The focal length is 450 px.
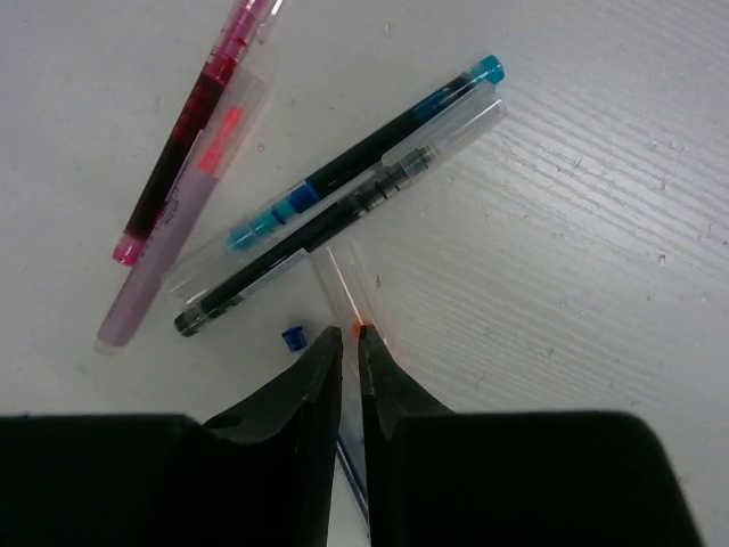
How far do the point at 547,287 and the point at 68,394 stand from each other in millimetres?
189

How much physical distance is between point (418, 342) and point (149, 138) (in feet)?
0.408

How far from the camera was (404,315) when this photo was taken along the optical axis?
16.3 centimetres

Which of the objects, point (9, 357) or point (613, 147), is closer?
point (613, 147)

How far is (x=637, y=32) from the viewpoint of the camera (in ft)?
0.484

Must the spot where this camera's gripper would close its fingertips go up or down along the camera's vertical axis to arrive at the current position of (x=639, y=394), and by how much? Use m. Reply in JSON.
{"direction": "down", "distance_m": 0.023}

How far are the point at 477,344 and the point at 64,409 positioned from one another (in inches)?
6.52

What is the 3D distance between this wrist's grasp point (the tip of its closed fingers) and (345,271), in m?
0.025

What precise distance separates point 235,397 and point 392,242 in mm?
84

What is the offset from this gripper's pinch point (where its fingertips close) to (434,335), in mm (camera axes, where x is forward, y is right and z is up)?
(14, 30, -2)

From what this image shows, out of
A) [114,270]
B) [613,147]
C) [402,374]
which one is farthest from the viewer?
[114,270]

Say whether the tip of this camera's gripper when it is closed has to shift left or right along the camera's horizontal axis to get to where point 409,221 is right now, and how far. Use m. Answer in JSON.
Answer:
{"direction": "right", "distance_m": 0.020}

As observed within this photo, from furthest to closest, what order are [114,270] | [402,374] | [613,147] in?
[114,270] → [613,147] → [402,374]

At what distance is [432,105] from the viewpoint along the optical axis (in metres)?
0.152

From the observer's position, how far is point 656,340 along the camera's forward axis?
0.156 meters

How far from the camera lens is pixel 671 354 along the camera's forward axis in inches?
6.14

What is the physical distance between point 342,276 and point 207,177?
0.196 feet

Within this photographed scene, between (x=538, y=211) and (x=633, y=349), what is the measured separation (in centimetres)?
5.9

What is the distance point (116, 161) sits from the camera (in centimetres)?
16.8

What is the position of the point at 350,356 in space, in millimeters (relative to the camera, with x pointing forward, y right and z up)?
(114, -4, -20)

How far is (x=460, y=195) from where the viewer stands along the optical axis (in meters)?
0.157

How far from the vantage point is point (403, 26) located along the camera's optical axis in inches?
6.06

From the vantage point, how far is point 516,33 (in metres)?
0.151

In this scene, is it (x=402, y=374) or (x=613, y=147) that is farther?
(x=613, y=147)

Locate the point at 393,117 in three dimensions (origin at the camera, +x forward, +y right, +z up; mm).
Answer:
(157, 9, 55)

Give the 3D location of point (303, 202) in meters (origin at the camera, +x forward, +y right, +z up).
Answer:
(0.157, -0.022, 0.026)
